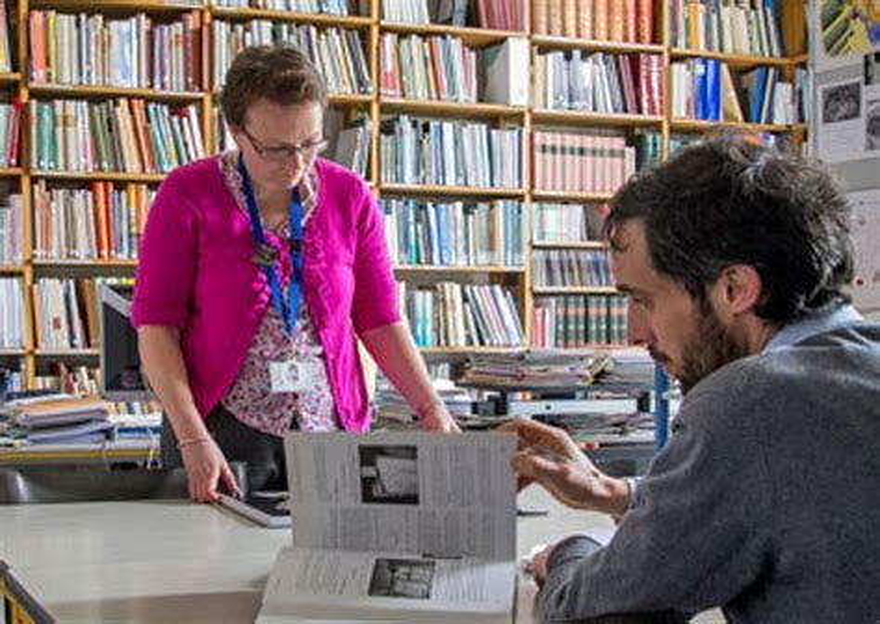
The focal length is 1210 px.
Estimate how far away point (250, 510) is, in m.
1.801
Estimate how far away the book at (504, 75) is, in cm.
510.9
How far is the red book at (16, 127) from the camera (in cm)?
455.5
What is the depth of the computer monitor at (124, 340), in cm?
314.3
